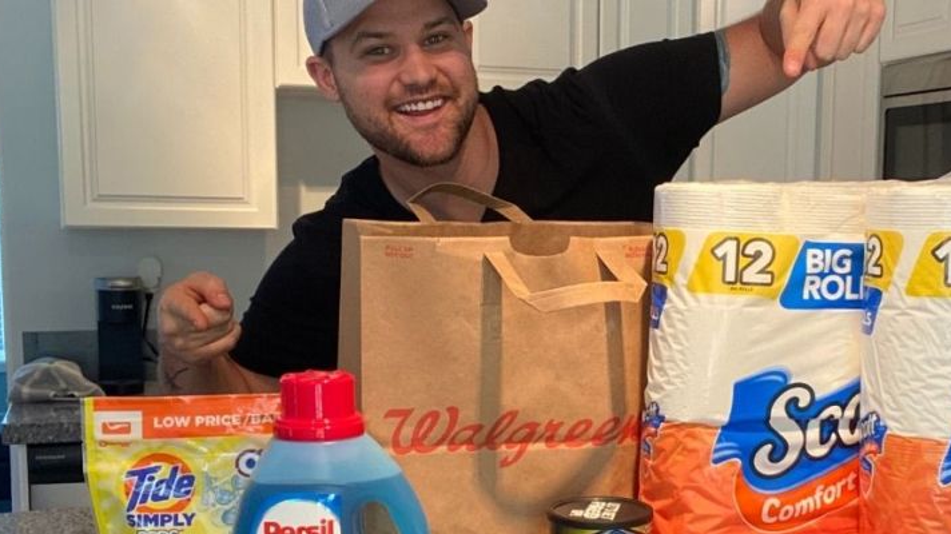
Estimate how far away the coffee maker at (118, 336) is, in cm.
296.7
